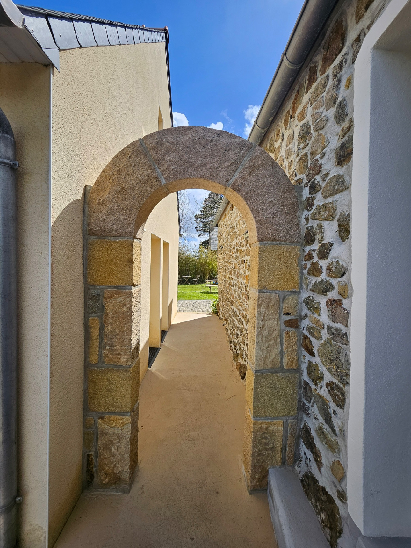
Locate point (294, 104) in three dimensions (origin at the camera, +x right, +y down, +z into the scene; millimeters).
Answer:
(768, -1468, 1944)

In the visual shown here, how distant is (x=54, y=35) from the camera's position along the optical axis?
48.9 inches

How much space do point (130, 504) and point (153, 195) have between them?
2249 millimetres

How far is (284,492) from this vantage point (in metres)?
1.53

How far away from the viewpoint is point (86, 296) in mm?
1651

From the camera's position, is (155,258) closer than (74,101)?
No

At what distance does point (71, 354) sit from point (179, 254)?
16310 millimetres

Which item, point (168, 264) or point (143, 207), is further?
point (168, 264)

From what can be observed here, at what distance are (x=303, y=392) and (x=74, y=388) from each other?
5.37 ft

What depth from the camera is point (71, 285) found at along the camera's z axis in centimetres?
150

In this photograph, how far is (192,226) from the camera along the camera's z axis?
21.5 m

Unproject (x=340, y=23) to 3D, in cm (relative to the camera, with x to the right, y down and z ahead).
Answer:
(79, -147, 132)

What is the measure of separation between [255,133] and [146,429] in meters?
3.47

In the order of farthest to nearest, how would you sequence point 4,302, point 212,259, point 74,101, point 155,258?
point 212,259, point 155,258, point 74,101, point 4,302

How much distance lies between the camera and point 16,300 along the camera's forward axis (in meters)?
1.26

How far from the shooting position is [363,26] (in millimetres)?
1146

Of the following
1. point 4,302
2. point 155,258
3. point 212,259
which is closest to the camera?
point 4,302

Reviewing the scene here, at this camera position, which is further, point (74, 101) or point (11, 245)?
point (74, 101)

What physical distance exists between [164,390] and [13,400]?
2.11 meters

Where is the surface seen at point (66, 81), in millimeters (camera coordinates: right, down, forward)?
(-867, -1201, 1401)

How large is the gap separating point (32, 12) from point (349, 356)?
240cm

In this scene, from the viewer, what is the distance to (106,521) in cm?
150

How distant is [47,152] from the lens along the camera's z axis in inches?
49.8
